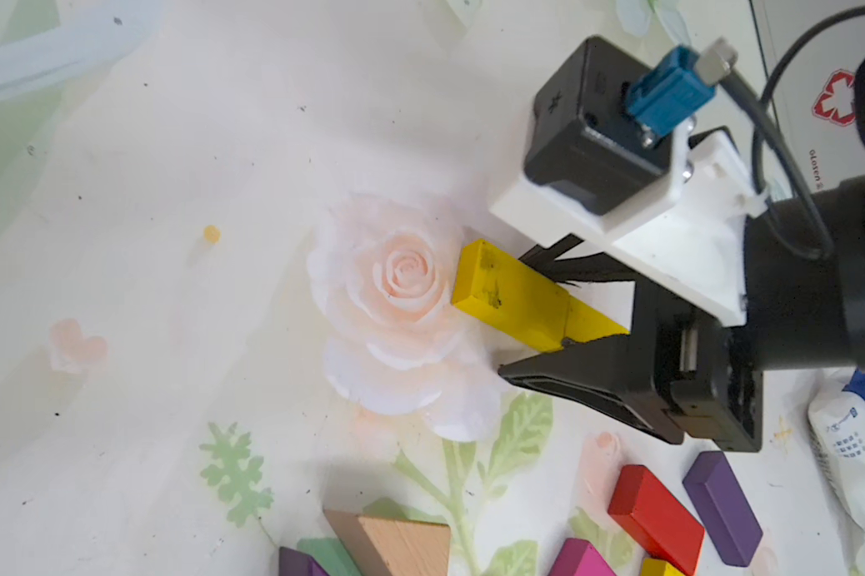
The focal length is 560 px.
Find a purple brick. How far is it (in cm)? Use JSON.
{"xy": [723, 508], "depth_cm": 33.7}
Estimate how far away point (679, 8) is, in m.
0.42
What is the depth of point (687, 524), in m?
0.32
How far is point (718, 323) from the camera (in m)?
0.20
